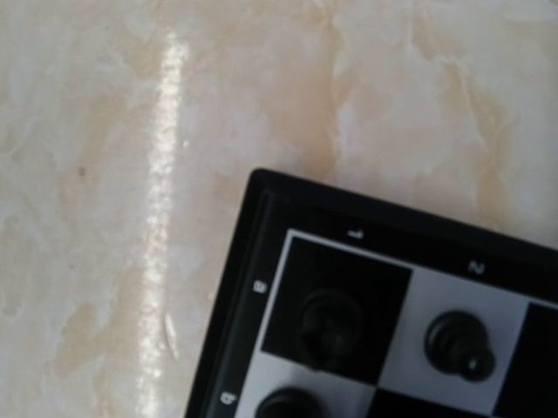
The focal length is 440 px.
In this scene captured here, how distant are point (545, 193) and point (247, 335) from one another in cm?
9.4

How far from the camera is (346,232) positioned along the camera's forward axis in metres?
0.111

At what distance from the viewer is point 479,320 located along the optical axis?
10.3 cm

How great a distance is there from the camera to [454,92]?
0.123 m

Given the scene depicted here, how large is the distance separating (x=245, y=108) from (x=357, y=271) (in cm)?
5.9

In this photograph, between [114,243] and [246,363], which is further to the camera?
[114,243]

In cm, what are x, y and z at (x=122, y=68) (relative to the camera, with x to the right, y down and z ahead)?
(-5.1, -4.7, 14.0)

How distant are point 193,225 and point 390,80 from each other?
0.240 ft

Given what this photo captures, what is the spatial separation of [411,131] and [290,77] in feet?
0.129

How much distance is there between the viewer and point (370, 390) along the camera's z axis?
108 millimetres

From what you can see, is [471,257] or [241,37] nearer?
[471,257]

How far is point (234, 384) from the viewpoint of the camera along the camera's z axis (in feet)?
0.372

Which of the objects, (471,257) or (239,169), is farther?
(239,169)

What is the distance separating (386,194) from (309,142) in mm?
27

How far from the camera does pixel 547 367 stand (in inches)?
3.97

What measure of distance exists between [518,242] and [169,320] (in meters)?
0.102

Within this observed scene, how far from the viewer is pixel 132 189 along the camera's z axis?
0.137 metres

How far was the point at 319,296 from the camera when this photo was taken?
10.6 cm

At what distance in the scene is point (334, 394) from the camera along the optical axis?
10.9 cm

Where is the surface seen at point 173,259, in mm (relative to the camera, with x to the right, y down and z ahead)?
(-31, 16, 134)

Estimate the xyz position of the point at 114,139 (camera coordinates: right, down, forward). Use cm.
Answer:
(-5.2, -2.3, 13.9)
